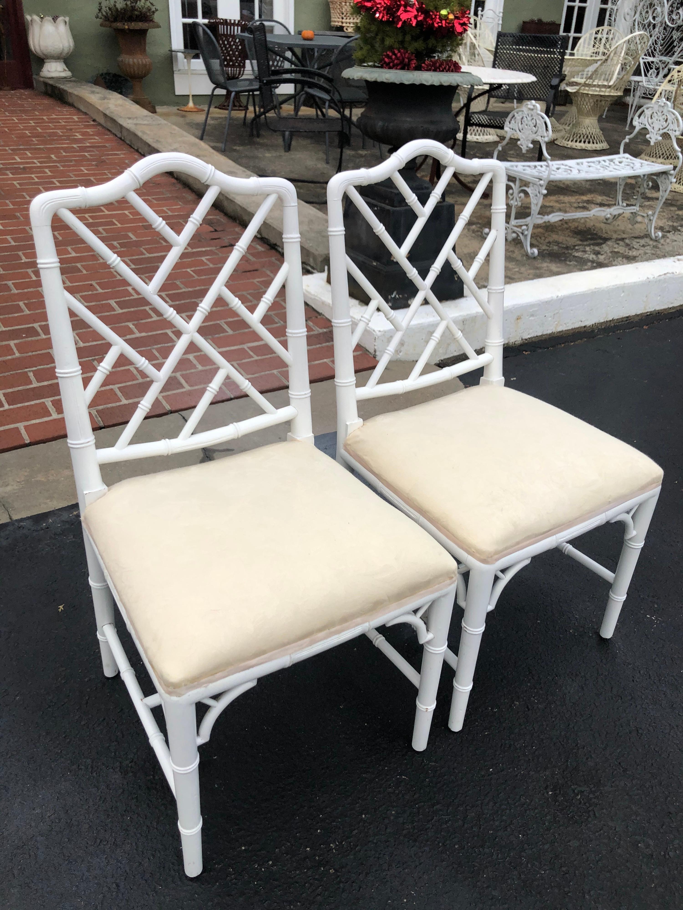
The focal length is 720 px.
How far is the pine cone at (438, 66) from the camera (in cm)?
302.7
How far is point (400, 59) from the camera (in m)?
2.998
